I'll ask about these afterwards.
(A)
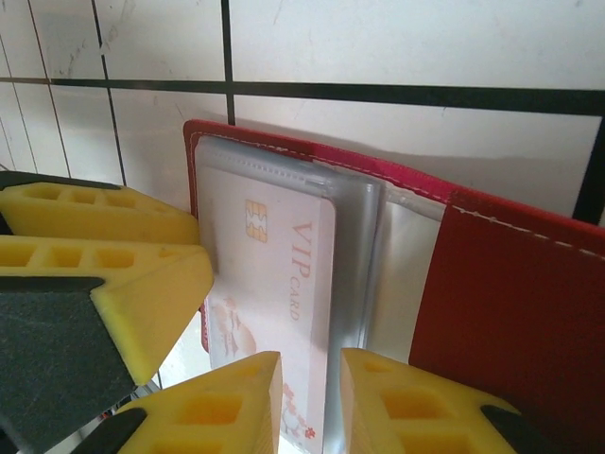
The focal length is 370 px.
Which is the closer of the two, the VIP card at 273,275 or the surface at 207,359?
The VIP card at 273,275

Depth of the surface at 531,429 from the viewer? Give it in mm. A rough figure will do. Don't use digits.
Fifty-six millimetres

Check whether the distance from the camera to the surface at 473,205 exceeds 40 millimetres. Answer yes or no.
Yes

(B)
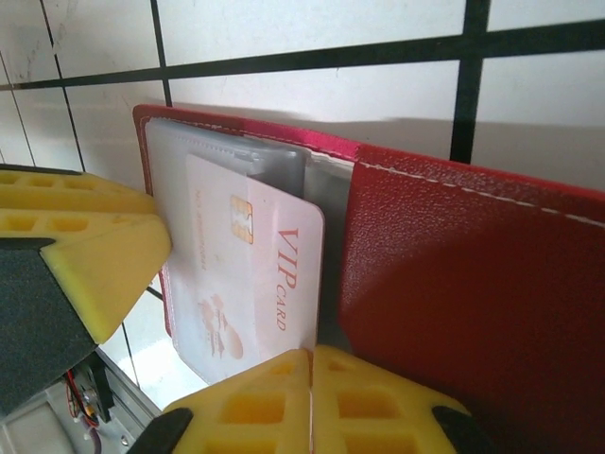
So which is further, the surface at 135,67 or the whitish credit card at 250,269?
The surface at 135,67

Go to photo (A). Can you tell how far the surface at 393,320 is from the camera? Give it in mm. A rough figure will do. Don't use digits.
Ninety-three millimetres

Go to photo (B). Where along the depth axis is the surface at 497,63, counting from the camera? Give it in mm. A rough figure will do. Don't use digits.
Sixty millimetres

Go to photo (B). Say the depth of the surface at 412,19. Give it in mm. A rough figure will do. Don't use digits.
Sixty-seven millimetres

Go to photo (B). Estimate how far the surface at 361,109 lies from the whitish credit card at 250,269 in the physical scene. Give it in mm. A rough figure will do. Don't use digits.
Forty-eight millimetres

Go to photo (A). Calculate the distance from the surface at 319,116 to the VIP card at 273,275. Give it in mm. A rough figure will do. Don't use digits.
Forty-five millimetres

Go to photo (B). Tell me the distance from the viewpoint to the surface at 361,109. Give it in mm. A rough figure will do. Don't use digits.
Seventy-nine millimetres

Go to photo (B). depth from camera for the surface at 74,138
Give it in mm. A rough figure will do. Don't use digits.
One hundred ninety-eight millimetres

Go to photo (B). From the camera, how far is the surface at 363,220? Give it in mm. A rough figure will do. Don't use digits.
Seventy-five millimetres

